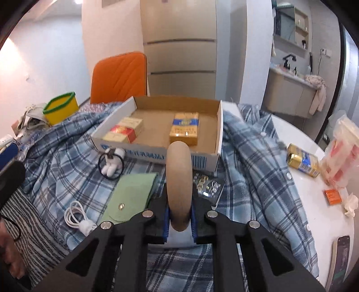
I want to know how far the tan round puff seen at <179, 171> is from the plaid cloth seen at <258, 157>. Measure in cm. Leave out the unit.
15.7
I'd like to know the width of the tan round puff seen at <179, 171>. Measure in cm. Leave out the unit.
1.7
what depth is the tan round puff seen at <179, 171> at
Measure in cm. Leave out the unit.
8.9
